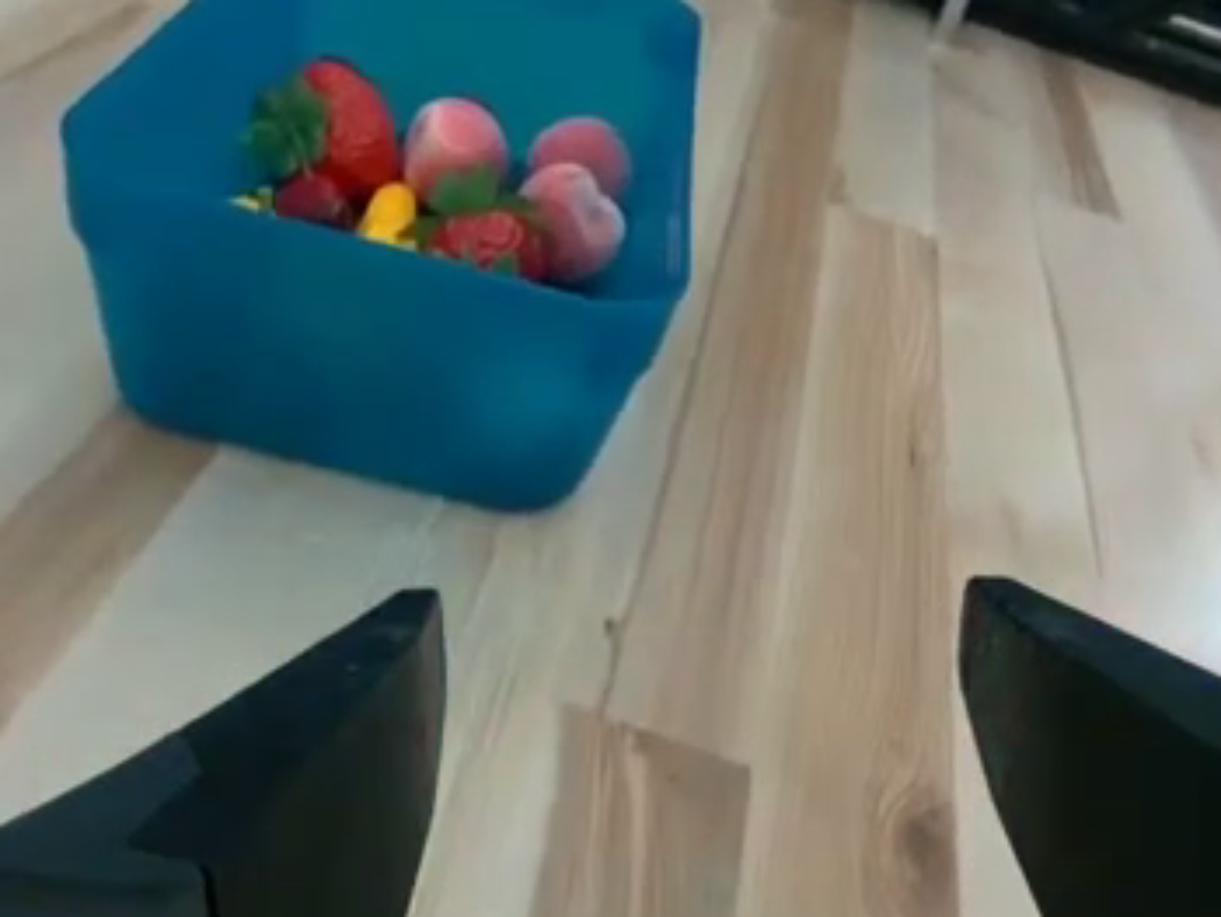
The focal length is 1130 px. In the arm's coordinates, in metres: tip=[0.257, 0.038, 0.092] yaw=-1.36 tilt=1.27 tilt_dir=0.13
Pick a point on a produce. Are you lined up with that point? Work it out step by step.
Produce: pixel (577, 217)
Where the gripper would land if lowered straight down: below the image
Offset right in the image ≈ 0.001 m
Offset up in the image ≈ 0.208 m
Image right, in the arm's axes = (cos(yaw), sin(yaw)) = (cos(-1.36), sin(-1.36)) = (0.209, -0.978)
Image up, in the arm's axes = (-sin(yaw), cos(yaw)) = (0.978, 0.209)
Move = offset right * image right + offset up * image up = 0.001 * (0.209, -0.978) + 0.208 * (0.978, 0.209) = (0.204, 0.042) m
Target = tip + move = (0.257, 0.038) + (0.204, 0.042) = (0.461, 0.080) m
Distance to move = sqrt(0.204^2 + 0.042^2) = 0.208 m
Lined up (within 0.02 m)? 0.208 >= 0.02, so no
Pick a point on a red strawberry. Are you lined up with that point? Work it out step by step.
Red strawberry: pixel (493, 238)
Where the gripper would land if lowered straight down: below the image
Offset right in the image ≈ -0.021 m
Offset up in the image ≈ 0.184 m
Image right, in the arm's axes = (cos(yaw), sin(yaw)) = (cos(-1.36), sin(-1.36)) = (0.209, -0.978)
Image up, in the arm's axes = (-sin(yaw), cos(yaw)) = (0.978, 0.209)
Move = offset right * image right + offset up * image up = -0.021 * (0.209, -0.978) + 0.184 * (0.978, 0.209) = (0.176, 0.059) m
Target = tip + move = (0.257, 0.038) + (0.176, 0.059) = (0.433, 0.097) m
Distance to move = sqrt(0.176^2 + 0.059^2) = 0.186 m
Lined up (within 0.02 m)? 0.186 >= 0.02, so no
